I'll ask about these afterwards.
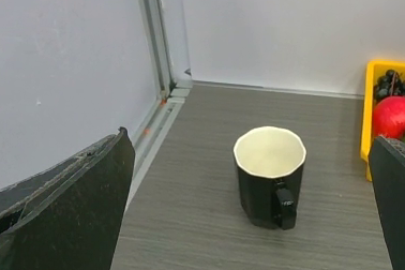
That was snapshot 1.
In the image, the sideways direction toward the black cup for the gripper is right.
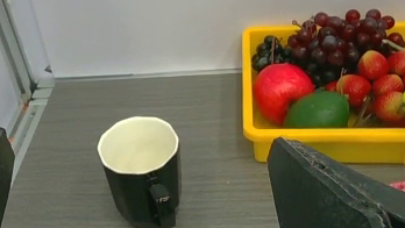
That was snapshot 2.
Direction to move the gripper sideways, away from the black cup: right.
